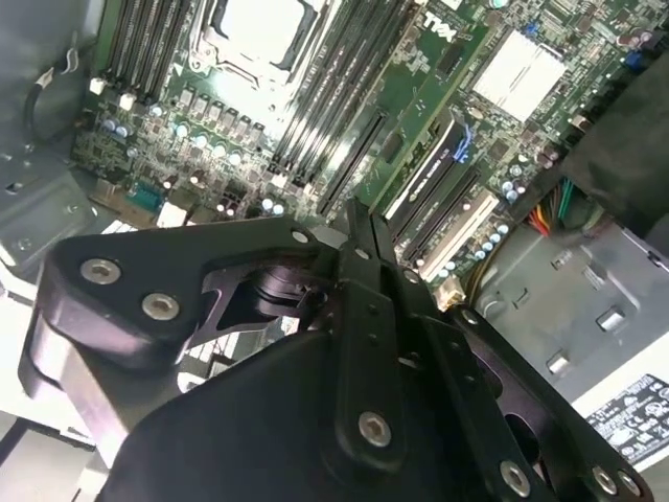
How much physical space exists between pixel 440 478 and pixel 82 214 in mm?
280

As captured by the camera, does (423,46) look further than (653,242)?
Yes

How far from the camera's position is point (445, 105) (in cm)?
28.0

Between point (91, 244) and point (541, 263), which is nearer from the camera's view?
point (91, 244)

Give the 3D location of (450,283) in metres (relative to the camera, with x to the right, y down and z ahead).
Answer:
(0.098, 0.030, 0.346)

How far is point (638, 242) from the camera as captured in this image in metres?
0.225

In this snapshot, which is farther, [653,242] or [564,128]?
[564,128]

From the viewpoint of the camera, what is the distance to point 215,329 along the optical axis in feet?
0.326

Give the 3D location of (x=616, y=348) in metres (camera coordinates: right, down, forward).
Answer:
(0.146, 0.052, 0.211)

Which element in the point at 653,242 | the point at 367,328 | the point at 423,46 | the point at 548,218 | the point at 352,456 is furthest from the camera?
the point at 548,218

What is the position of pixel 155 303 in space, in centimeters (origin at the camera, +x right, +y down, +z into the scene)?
(-3.1, 1.0, 7.3)

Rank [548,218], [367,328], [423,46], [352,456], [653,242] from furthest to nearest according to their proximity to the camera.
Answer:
[548,218] > [423,46] > [653,242] > [367,328] > [352,456]

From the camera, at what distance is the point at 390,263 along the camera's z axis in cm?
14.1

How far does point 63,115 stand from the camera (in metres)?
0.275

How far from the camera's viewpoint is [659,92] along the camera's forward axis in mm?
228

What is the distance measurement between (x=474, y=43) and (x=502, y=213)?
0.124 metres

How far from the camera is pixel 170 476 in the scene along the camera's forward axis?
52 millimetres

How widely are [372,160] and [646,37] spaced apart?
18.5cm

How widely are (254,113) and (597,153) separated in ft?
0.727

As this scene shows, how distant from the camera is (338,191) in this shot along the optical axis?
0.310m

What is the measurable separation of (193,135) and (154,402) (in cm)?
26.6

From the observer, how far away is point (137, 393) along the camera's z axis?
0.222 ft

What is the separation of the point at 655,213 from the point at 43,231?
1.068 feet
